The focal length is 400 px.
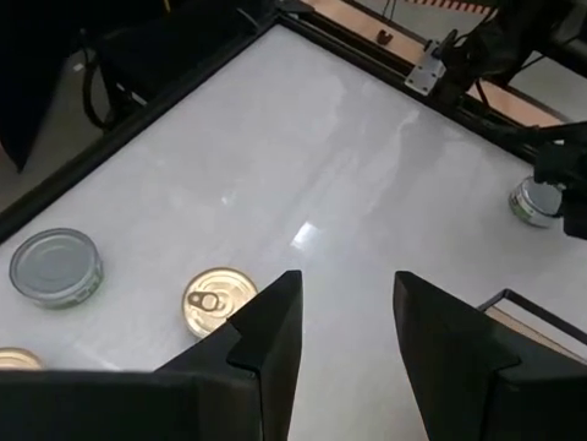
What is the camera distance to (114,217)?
0.512 m

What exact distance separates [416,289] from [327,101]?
0.653m

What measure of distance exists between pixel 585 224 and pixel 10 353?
66.8cm

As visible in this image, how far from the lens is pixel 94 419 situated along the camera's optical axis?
3.7 cm

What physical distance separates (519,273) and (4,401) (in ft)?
2.181

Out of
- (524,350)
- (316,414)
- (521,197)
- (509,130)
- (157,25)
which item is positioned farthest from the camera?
(157,25)

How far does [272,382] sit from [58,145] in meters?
1.722

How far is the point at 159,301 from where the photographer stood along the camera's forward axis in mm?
469

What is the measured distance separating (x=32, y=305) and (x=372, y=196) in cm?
46.0

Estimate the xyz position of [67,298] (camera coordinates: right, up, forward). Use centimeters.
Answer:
(-24.0, -8.3, 42.8)

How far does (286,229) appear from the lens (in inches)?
21.72

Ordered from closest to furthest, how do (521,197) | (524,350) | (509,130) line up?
(524,350) < (521,197) < (509,130)

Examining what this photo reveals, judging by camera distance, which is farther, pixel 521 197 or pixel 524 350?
pixel 521 197

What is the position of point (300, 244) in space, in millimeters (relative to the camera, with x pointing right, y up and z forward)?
(10, -33, 543)

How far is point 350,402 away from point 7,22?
1.493 m

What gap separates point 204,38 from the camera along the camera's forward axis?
108.4cm

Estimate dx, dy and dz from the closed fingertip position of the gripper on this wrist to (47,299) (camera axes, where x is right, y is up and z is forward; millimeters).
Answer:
(-271, -62, 310)

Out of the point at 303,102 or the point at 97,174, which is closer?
the point at 97,174

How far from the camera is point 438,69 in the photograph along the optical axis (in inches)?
30.08

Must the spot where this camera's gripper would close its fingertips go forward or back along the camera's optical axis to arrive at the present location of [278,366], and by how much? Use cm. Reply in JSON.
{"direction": "back", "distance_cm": 3.6}

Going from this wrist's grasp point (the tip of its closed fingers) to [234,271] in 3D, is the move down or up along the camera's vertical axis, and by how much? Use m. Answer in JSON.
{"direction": "down", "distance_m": 0.038}

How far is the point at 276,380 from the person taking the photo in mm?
72

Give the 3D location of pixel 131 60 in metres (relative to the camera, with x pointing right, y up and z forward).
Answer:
(-0.408, 0.403, 1.014)

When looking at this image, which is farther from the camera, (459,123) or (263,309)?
(459,123)

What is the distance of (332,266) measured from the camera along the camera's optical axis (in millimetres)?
535

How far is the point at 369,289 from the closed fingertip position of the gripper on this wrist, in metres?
0.433

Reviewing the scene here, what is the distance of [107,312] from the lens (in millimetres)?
451
